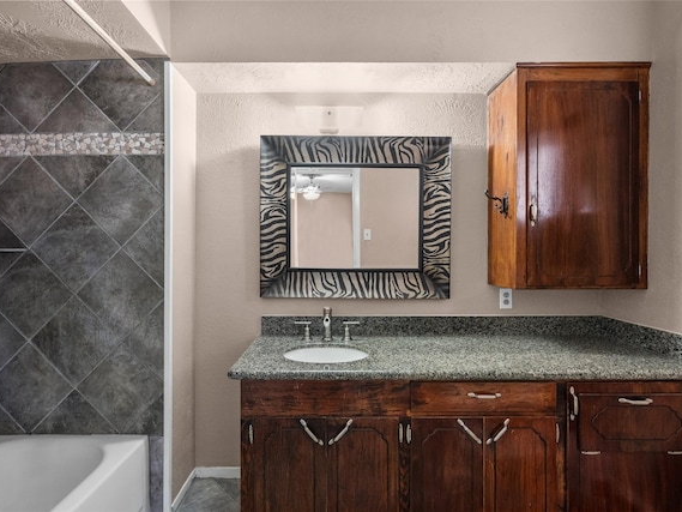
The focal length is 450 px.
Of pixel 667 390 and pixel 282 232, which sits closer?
pixel 667 390

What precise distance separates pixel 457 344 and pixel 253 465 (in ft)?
3.65

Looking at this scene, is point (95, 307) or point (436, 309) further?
point (436, 309)

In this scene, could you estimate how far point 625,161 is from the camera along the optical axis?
2052mm

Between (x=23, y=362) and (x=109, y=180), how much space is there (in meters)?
0.94

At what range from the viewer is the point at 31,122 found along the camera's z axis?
2029 mm

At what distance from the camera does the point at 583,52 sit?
6.81 feet

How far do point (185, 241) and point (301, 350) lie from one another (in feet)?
2.68

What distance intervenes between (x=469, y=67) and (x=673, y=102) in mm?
871

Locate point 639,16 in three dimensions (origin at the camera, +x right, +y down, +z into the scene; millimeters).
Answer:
(1374, -1105, 2090)

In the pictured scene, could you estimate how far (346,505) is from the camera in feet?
5.79

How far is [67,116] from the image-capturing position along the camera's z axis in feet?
6.66

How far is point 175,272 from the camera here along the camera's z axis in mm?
2105

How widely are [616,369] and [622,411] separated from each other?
0.17 meters

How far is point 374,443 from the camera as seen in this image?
1.77 meters

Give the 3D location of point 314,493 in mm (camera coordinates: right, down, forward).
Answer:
(-106, 941, 1763)

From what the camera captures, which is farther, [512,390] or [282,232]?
[282,232]

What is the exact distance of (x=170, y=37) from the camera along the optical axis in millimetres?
2044

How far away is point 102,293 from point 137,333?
0.82 ft

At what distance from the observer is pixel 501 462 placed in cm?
178

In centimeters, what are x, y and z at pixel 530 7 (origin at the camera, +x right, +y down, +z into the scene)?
(87, -114, 207)
